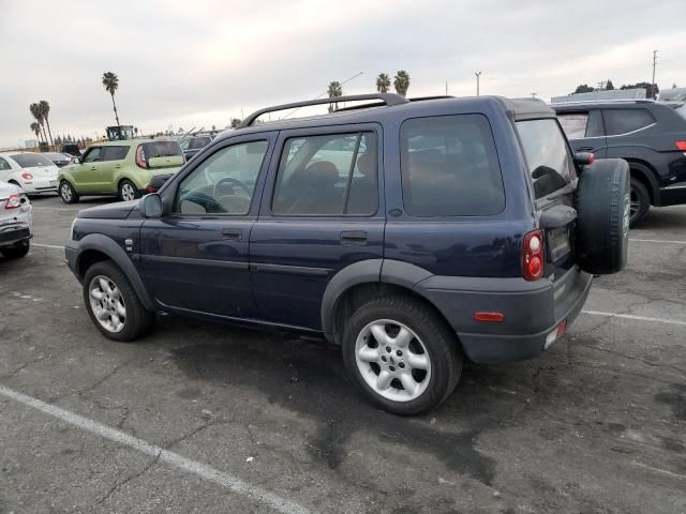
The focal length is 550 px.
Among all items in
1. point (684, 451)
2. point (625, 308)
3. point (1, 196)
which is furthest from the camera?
point (1, 196)

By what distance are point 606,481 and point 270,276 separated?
7.17ft

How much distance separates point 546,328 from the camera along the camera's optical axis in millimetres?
2885

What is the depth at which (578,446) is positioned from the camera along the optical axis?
2924 millimetres

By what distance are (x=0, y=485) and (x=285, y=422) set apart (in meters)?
1.50

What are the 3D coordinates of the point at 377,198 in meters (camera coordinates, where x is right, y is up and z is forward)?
(0.20, 0.34, 3.18)

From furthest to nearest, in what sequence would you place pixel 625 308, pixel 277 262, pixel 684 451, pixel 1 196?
pixel 1 196 > pixel 625 308 > pixel 277 262 > pixel 684 451

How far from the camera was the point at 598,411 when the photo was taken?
324 centimetres

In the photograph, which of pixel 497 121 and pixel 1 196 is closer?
pixel 497 121

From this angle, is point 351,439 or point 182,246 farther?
point 182,246

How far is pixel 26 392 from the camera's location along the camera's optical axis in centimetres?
387

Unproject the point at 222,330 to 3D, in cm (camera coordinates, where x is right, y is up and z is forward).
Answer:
(-108, -65, 492)

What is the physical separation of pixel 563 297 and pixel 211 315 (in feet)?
7.96

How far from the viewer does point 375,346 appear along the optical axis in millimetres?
3355

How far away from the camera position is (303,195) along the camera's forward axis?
353 cm

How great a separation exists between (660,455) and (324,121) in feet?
8.66

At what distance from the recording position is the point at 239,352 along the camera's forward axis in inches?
173

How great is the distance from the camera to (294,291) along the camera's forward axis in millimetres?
3523

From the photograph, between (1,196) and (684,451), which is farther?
(1,196)

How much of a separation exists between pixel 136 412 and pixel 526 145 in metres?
2.88

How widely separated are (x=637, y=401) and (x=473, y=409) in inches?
38.9

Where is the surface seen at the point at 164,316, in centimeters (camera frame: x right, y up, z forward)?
(-173, -58, 534)

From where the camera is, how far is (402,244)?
9.93ft
